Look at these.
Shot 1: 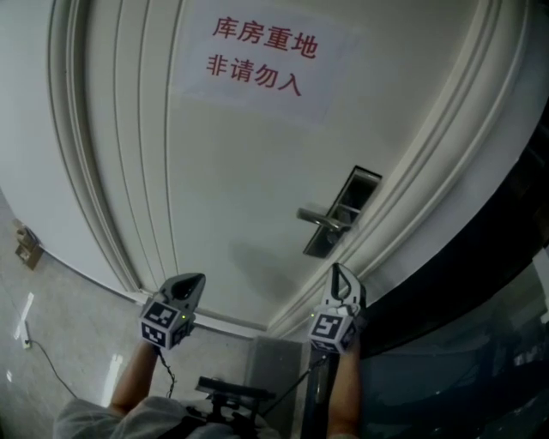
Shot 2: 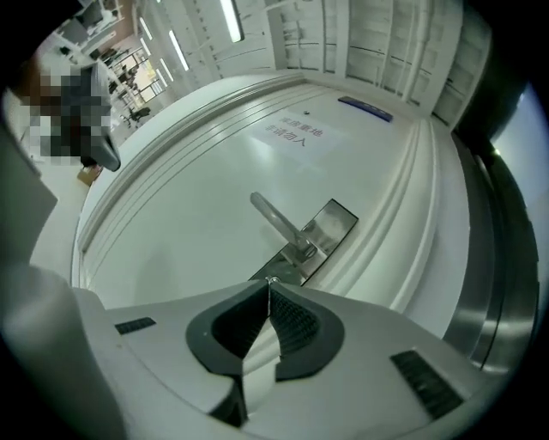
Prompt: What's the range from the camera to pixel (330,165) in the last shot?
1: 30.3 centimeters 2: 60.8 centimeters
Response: 1

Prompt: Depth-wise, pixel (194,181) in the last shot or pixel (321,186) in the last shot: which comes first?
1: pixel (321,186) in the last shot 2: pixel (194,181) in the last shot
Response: 1

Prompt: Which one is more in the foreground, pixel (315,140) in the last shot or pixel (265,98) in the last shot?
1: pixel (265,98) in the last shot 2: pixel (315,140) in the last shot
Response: 2

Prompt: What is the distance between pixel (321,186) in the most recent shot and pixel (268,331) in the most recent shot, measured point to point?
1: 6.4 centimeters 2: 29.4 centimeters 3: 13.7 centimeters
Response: 2

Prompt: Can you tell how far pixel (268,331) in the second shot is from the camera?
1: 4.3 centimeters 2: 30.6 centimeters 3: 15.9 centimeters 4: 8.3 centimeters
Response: 3

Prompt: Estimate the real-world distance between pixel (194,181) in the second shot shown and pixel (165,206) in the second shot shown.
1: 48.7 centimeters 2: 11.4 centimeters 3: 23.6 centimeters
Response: 2

